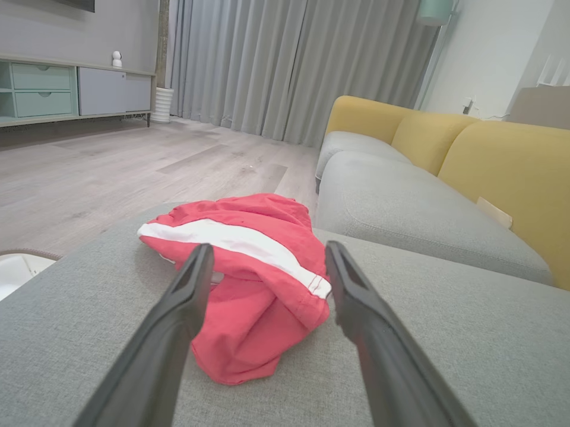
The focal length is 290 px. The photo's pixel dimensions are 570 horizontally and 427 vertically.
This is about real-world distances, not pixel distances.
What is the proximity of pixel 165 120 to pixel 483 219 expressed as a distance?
3.18m

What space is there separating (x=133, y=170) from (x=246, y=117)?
2374 millimetres

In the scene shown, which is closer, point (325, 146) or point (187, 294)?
point (187, 294)

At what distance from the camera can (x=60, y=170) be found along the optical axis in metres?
1.44

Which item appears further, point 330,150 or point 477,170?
point 330,150

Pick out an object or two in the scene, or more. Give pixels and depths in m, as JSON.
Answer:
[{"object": "garment", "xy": [250, 284], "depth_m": 0.248}, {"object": "yellow backrest", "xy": [540, 189], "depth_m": 0.917}]

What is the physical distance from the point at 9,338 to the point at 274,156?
267.5 cm

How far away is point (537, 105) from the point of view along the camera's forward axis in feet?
4.91

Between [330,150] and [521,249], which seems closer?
[521,249]

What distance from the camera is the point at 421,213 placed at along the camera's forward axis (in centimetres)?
80.5

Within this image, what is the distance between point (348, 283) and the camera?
85 millimetres

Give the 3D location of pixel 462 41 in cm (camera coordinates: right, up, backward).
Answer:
(152.6, 148.3, -258.6)

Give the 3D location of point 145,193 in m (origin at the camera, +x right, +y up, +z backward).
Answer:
(-0.695, 0.103, -1.413)

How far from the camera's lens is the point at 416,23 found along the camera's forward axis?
327.7cm

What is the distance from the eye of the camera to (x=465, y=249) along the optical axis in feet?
2.35

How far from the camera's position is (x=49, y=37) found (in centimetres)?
195.2

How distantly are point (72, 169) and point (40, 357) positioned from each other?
161.7 cm

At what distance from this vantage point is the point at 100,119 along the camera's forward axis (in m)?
2.78
